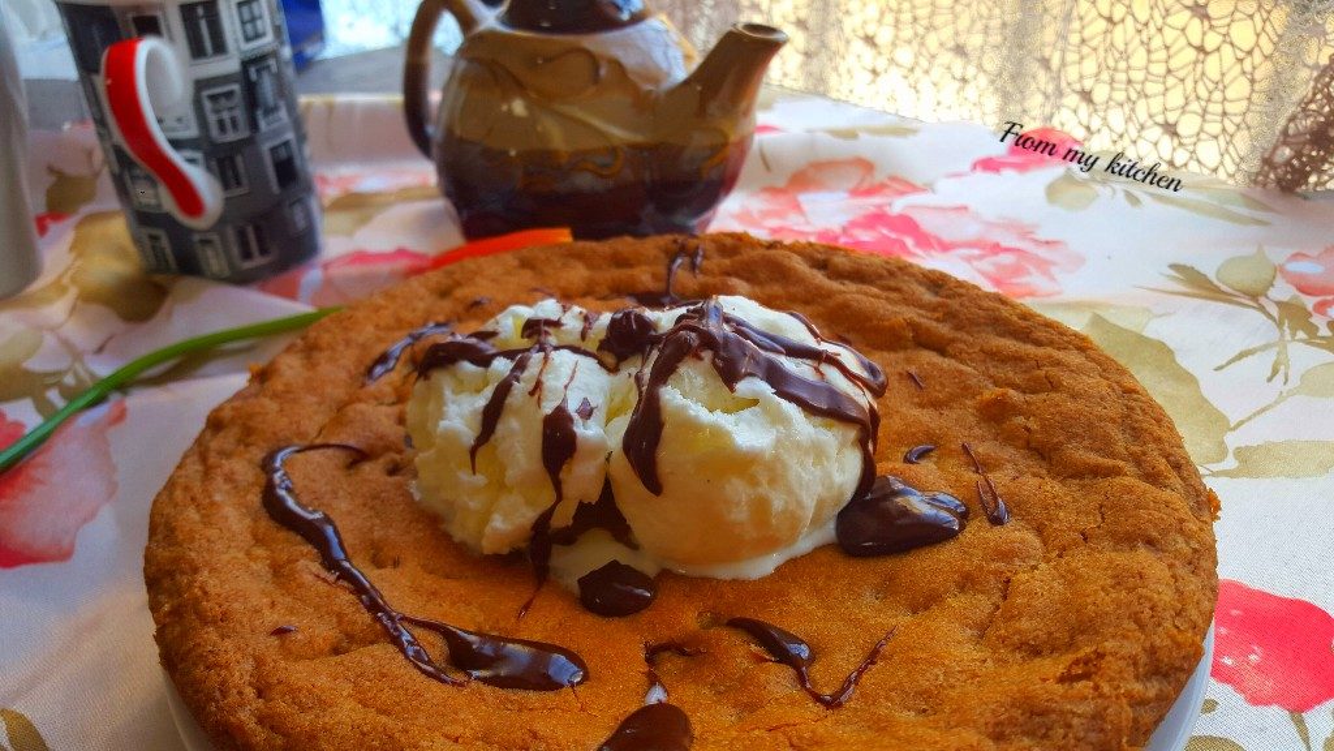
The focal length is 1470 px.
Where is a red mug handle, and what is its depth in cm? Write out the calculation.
Position in the image: (143, 131)
Endpoints: (120, 42), (201, 228)
Apparent size = sqrt((201 - 120)^2 + (228 - 42)^2) = 203 px
Actual size: about 6.3 cm
Distance = focal length * actual size / apparent size = 1470 * 6.3 / 203 = 45.6 cm
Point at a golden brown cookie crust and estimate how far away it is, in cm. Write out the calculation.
Position in the image: (952, 604)
Endpoints: (153, 548), (1209, 532)
Apparent size = sqrt((1209 - 153)^2 + (548 - 532)^2) = 1056 px
Actual size: about 23.3 cm
Distance = focal length * actual size / apparent size = 1470 * 23.3 / 1056 = 32.4 cm
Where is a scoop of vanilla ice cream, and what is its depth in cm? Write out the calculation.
Position in the image: (737, 463)
Endpoints: (668, 567), (818, 342)
Apparent size = sqrt((818 - 668)^2 + (567 - 342)^2) = 270 px
Actual size: about 6.0 cm
Distance = focal length * actual size / apparent size = 1470 * 6.0 / 270 = 32.7 cm
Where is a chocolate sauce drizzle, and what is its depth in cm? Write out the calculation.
Position in the image: (394, 623)
Endpoints: (266, 489), (554, 690)
Apparent size = sqrt((554 - 266)^2 + (690 - 489)^2) = 351 px
Actual size: about 7.5 cm
Distance = focal length * actual size / apparent size = 1470 * 7.5 / 351 = 31.4 cm
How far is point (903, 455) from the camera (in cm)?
35.7
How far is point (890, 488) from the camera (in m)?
0.343
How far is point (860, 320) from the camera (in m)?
0.402
